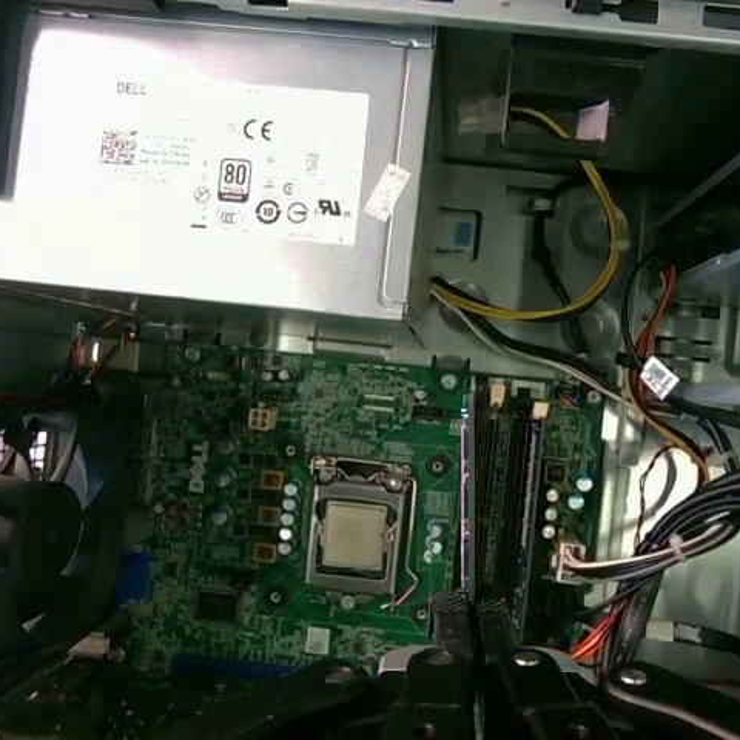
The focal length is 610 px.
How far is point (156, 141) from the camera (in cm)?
17.0
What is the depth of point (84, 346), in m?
0.260
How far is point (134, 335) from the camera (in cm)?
28.8
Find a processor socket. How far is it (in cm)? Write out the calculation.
Position in the image: (363, 497)
Edges: (355, 592), (364, 461)
Size in pixels = sqrt((364 - 355)**2 + (592 - 461)**2) = 131 px
True size ~ 6.5 cm
Depth = focal length * true size / size in pixels = 610 * 6.5 / 131 = 30.3 cm
